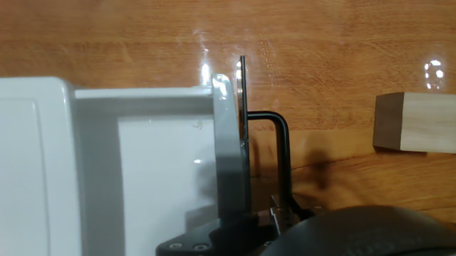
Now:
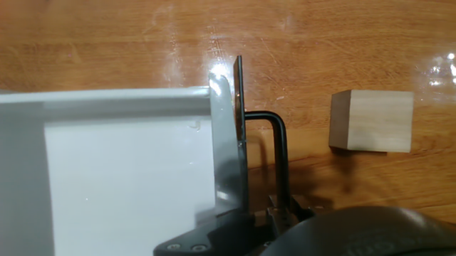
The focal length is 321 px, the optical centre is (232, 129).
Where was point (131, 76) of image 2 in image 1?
[181, 76]
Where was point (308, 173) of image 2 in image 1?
[350, 173]
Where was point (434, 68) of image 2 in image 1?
out of view
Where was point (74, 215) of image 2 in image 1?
[147, 212]
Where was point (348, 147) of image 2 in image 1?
[401, 148]
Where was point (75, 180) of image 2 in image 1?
[148, 178]
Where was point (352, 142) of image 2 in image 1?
[404, 143]
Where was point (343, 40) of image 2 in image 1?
[387, 44]
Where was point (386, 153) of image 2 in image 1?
[426, 154]
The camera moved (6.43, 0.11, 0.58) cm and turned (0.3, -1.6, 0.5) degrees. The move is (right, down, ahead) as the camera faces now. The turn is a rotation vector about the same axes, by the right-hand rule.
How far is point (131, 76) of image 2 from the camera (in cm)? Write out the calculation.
Match in image 1: (181, 76)
Lens distortion: small
Corrected for the turn = (181, 76) rotated by (-0.3, 1.6, -0.5) degrees = (190, 78)
Shift in x = 190 - 131 = 59 px
Pixels from centre = 190 - 232 = -42 px
Depth = (focal length × move right - pixels from centre × move ahead) / shift = (321 × 6.43 - (-42) × 0.58) / 59 = (2064.03 - (-24.36)) / 59 = 2088.39 / 59 = 35.4 cm
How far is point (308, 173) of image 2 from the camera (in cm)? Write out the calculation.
Match in image 1: (350, 173)
Lens distortion: small
Corrected for the turn = (350, 173) rotated by (-0.3, 1.6, -0.5) degrees = (361, 174)
Shift in x = 361 - 308 = 53 px
Pixels from centre = 361 - 232 = 129 px
Depth = (focal length × move right - pixels from centre × move ahead) / shift = (321 × 6.43 - 129 × 0.58) / 53 = (2064.03 - 74.82) / 53 = 1989.21 / 53 = 37.5 cm
